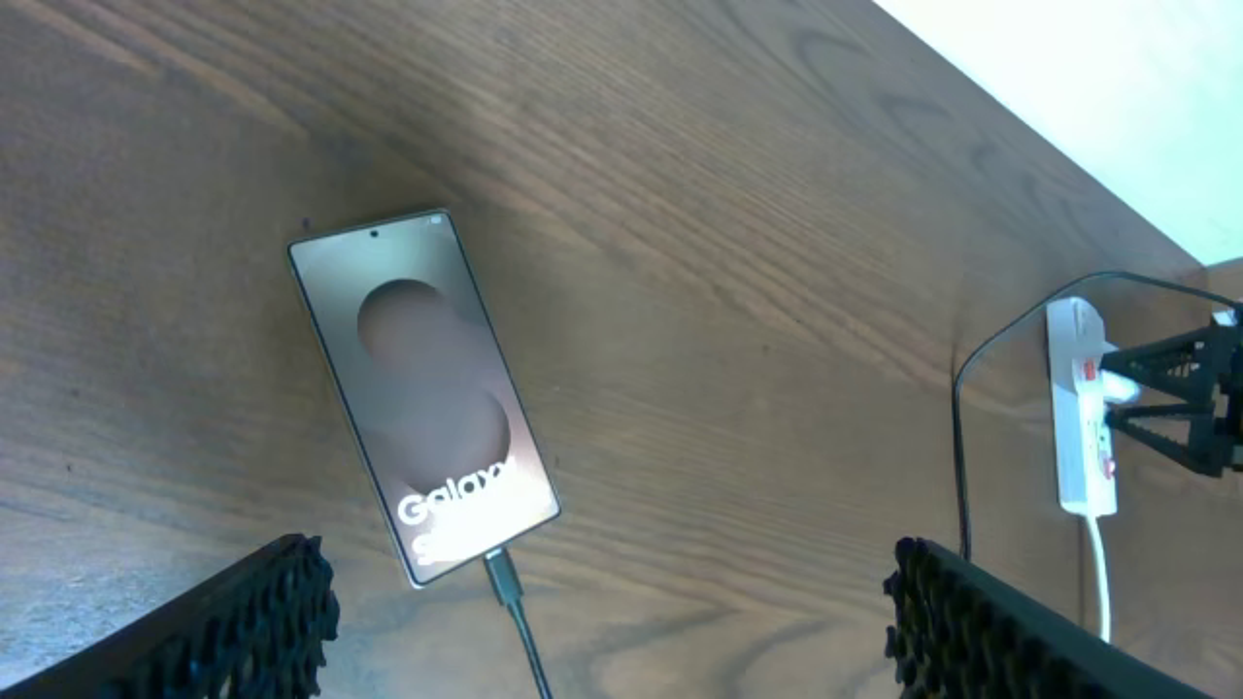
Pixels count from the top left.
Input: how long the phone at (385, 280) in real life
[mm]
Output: 159mm
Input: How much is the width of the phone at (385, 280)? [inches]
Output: 2.9in
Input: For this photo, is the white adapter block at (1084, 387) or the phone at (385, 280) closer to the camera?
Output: the phone
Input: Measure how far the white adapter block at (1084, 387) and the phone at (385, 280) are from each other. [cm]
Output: 61.3cm
